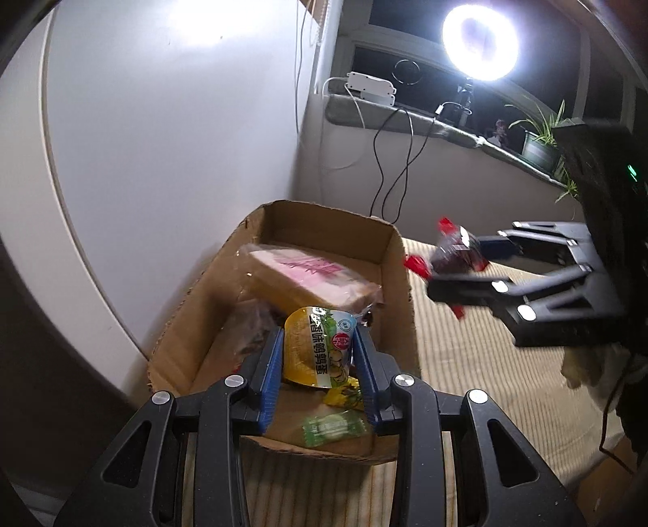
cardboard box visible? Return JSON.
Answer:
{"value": true}
